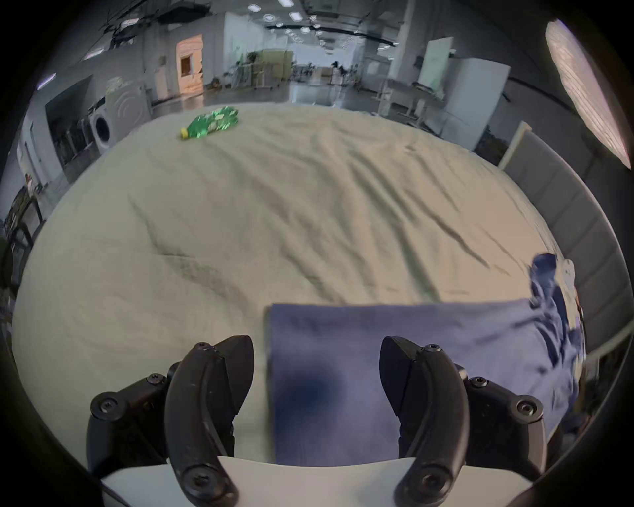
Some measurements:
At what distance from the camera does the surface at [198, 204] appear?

19.3 centimeters

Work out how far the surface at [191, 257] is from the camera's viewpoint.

15.3 centimeters

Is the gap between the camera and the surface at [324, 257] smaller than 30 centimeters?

Yes

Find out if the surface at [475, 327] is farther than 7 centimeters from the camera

Yes

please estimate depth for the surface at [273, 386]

10.6 centimeters

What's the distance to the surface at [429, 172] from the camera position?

32.5 centimeters

